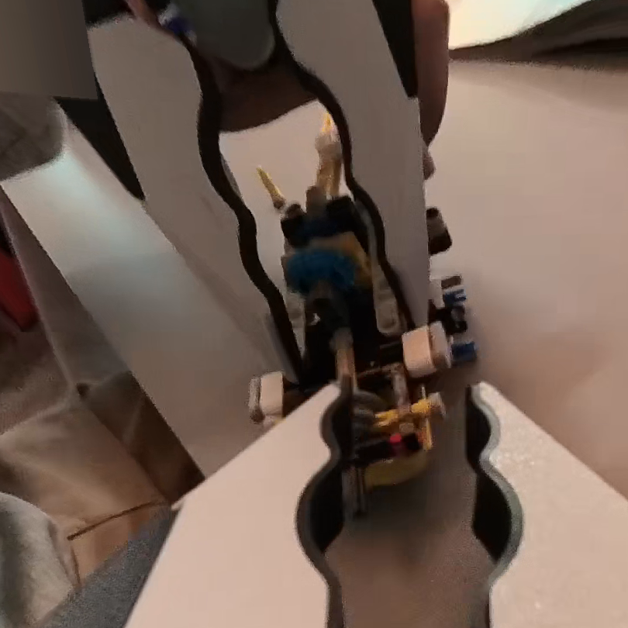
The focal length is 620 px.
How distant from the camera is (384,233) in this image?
0.603ft

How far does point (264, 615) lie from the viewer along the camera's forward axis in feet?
0.237

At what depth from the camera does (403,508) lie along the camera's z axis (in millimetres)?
186

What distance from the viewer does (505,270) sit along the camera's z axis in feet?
0.795

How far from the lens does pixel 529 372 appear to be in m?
0.201
